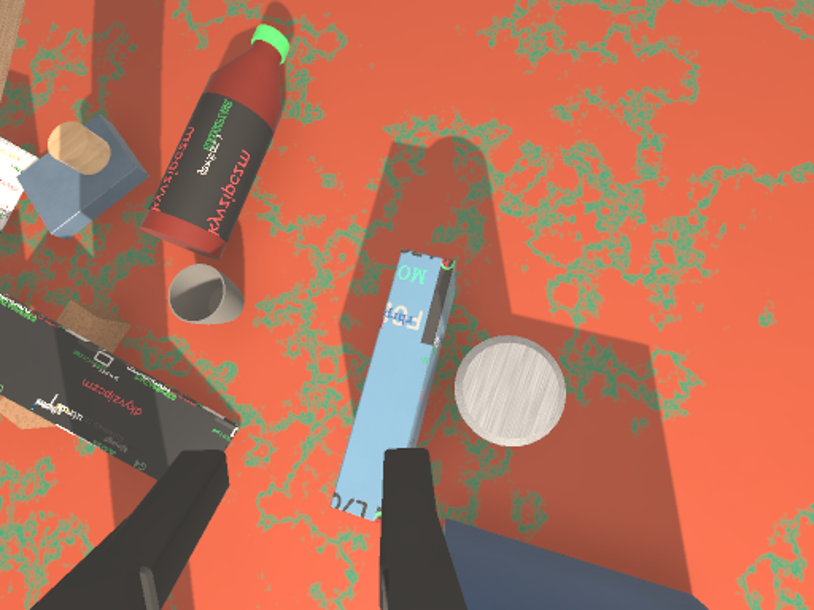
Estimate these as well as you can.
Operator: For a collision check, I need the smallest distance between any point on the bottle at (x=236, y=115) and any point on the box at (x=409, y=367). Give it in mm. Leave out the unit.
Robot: 157
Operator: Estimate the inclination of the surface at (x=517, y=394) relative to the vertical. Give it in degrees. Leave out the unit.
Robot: 90
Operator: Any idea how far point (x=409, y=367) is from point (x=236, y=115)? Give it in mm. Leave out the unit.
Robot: 247
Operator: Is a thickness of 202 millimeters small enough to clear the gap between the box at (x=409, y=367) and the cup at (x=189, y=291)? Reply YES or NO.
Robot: NO.
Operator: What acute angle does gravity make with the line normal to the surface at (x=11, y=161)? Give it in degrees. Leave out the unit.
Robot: 90
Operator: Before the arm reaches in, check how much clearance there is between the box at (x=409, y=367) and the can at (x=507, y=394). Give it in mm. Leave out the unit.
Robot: 18
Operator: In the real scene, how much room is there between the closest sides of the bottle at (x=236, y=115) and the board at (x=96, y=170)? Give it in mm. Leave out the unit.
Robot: 54
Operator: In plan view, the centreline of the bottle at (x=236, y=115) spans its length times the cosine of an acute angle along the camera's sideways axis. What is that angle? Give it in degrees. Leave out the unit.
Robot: 70
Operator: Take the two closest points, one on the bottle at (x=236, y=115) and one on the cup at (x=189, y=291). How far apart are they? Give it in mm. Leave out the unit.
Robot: 12
